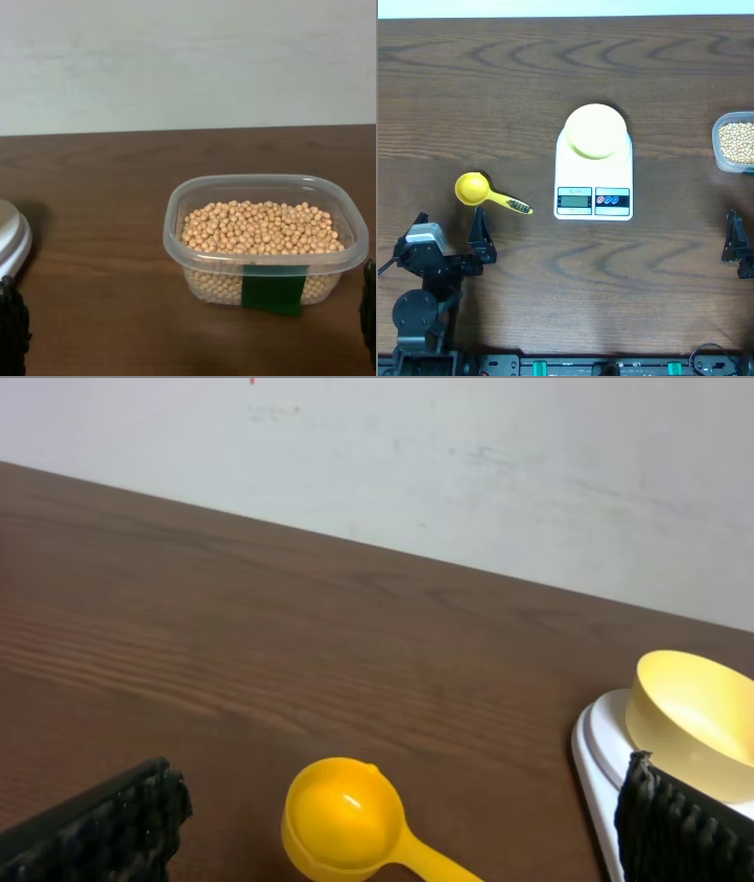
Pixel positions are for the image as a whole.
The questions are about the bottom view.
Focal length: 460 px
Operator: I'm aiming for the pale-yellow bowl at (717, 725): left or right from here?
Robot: right
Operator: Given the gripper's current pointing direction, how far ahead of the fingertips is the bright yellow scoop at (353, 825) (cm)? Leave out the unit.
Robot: 10.3
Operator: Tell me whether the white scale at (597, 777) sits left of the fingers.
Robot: no
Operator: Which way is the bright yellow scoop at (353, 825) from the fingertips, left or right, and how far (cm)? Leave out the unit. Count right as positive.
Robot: -2.8
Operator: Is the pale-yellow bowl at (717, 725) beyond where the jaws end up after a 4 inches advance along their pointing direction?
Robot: yes
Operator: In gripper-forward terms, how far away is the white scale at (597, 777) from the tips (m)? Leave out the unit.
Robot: 0.163
